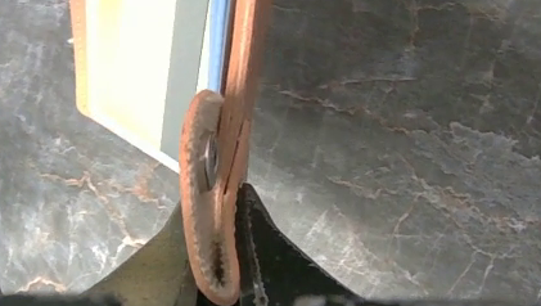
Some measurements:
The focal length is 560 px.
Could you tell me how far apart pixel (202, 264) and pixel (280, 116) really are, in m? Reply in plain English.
Between pixel (202, 264) and pixel (280, 116), the distance is 0.139 m.
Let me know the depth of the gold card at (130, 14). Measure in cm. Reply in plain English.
From where the picture was taken, the gold card at (130, 14) is about 17.9 cm away.
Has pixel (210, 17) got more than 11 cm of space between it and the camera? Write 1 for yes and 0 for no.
1
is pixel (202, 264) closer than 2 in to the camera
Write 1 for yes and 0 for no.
0
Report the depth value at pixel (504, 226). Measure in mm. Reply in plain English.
The distance between the lens and pixel (504, 226) is 173 mm.
